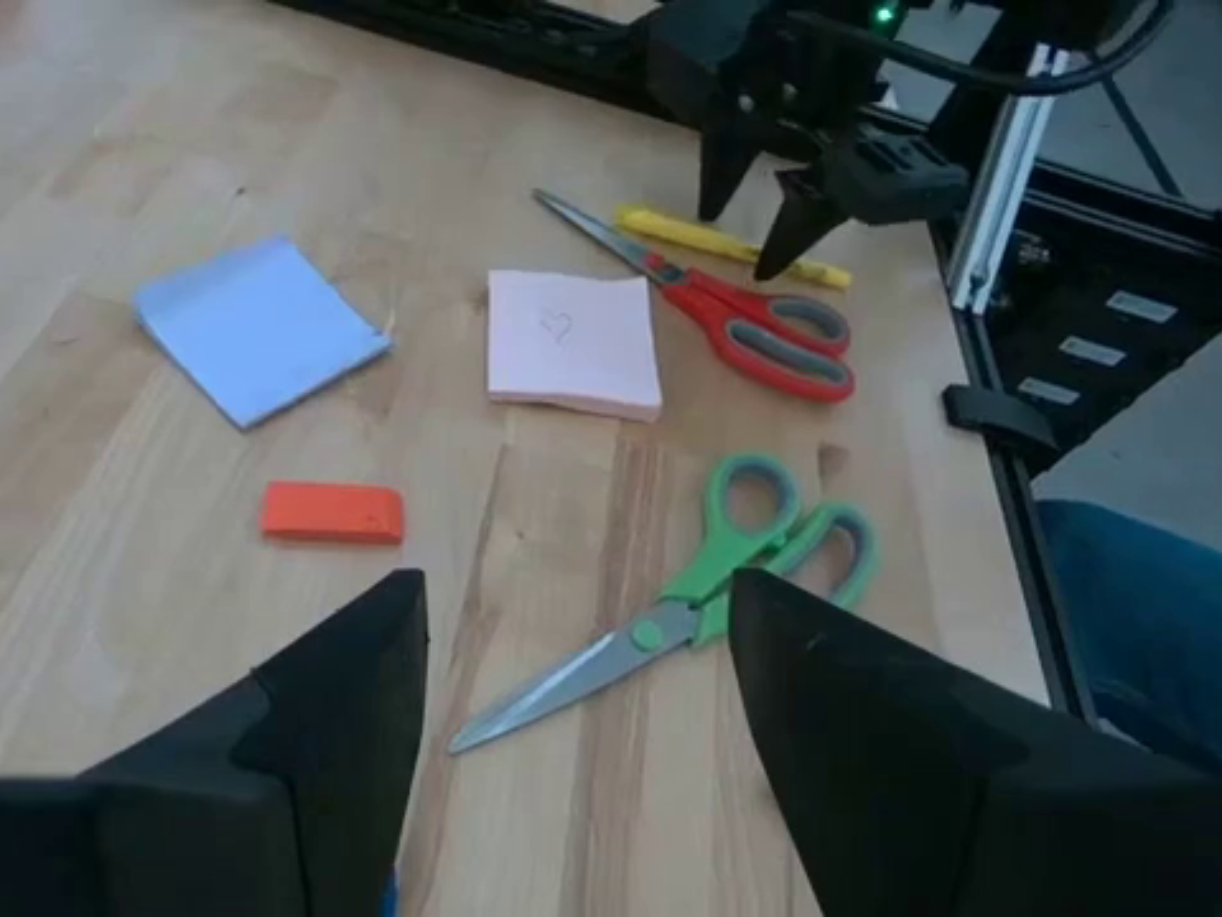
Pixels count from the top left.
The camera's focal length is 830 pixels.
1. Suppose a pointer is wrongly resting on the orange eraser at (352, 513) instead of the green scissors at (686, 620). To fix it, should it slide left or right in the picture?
Right
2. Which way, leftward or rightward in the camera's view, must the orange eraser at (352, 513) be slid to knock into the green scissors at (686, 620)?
Rightward
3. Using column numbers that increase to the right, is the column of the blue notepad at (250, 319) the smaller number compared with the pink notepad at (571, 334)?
Yes
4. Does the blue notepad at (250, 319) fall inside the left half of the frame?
Yes
